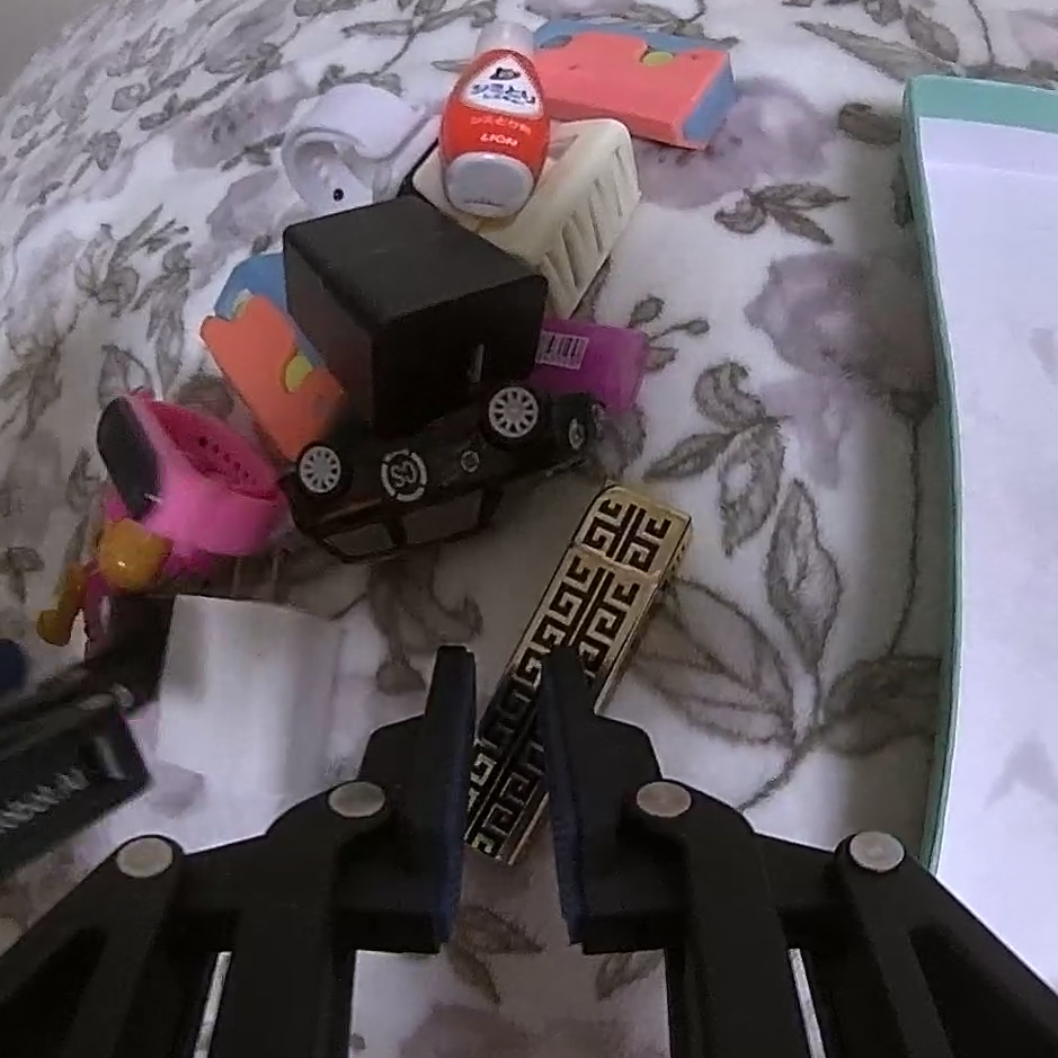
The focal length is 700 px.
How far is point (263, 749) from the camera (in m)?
0.137
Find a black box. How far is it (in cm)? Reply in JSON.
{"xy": [415, 309], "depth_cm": 12.6}
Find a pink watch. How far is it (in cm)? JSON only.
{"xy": [189, 477], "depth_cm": 14.1}
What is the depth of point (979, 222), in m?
0.142
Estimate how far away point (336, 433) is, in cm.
14.9
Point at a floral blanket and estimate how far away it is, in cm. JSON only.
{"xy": [58, 278], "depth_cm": 28.6}
